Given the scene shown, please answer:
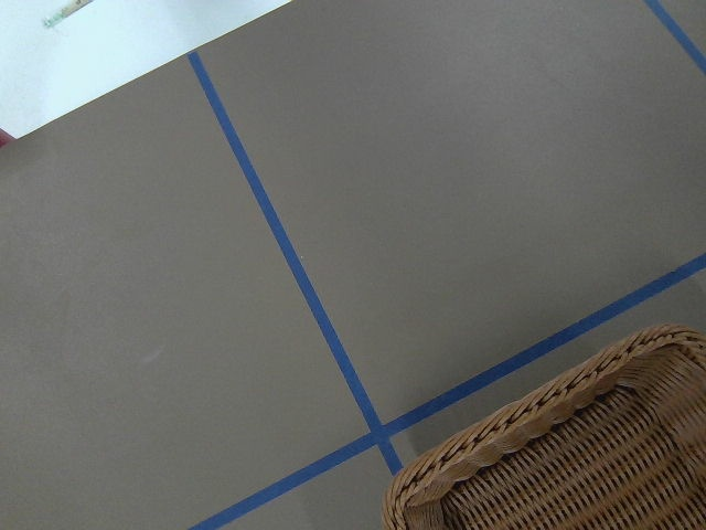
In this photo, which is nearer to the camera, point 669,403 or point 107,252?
point 669,403

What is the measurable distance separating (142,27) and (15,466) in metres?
0.515

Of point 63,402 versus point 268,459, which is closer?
point 268,459

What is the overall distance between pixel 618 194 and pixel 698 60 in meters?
0.152

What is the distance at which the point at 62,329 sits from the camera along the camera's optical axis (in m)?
0.450

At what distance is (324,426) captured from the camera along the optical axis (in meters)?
0.409

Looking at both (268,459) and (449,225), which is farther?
(449,225)

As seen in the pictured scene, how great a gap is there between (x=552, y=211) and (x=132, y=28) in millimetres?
552

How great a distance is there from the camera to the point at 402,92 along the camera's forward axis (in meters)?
0.474

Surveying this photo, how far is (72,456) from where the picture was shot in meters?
0.422

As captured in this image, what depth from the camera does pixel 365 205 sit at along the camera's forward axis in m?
0.451

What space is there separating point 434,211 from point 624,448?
23.0 cm

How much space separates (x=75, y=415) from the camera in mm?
430

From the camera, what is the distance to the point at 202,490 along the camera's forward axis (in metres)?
0.406

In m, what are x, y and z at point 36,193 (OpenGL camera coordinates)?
(-0.301, 0.070, -0.486)

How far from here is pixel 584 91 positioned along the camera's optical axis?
17.99 inches

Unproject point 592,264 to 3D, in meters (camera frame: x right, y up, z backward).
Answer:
(0.196, 0.002, -0.419)

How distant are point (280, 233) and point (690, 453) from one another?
13.81 inches

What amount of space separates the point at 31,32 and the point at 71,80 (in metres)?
0.101

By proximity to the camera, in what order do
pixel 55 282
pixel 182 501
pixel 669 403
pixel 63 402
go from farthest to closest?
1. pixel 55 282
2. pixel 63 402
3. pixel 182 501
4. pixel 669 403

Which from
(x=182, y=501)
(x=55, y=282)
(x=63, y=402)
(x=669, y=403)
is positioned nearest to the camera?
(x=669, y=403)

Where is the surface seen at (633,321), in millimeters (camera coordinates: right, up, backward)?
(222, -43, -405)

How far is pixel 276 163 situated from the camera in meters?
0.469
